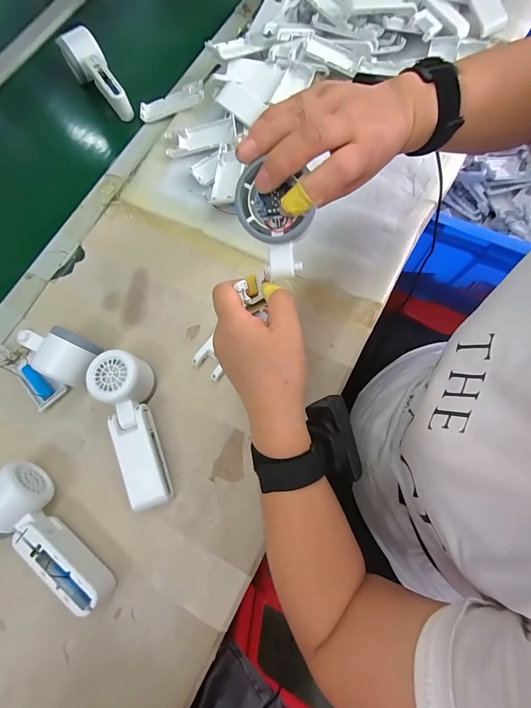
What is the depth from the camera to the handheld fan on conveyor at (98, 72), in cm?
49.9
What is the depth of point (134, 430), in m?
0.321
